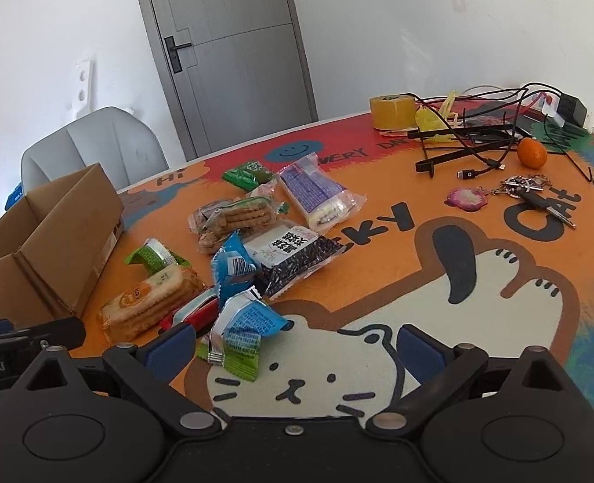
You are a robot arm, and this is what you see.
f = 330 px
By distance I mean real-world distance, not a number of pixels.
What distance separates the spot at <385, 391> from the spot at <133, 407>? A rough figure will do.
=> That's roughly 145 mm.
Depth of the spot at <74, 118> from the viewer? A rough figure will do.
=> The depth is 1395 mm.
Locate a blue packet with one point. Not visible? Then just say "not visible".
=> <248, 325>
